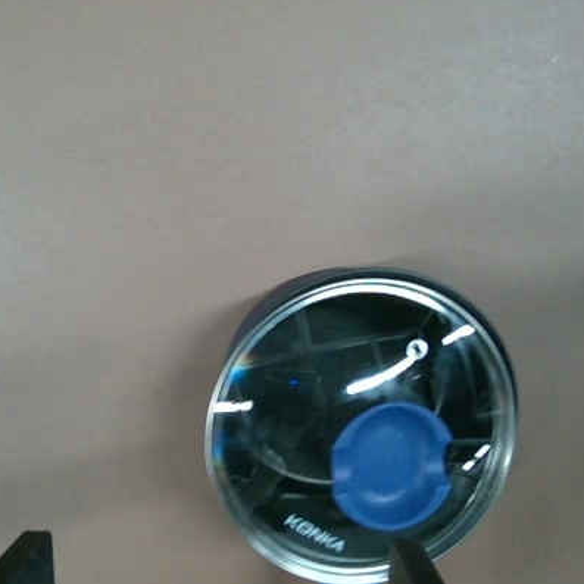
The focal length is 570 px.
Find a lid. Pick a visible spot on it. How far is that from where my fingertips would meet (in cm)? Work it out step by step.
Where the fingertips would meet: at (221, 569), depth ≈ 16.4 cm
Lid: at (381, 456), depth ≈ 26.6 cm
Ahead = object depth − fingertip depth = 26.6 − 16.4 = 10.2 cm
Right of the fingertips ≈ 6.8 cm
Down from the fingertips ≈ -1.4 cm
Total distance = √(ahead² + right² + down²) = √(10.2² + 6.8² + (-1.4)²) = 12.3 cm
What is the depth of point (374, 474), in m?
0.27
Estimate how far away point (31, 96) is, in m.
0.34
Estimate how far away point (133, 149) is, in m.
0.35
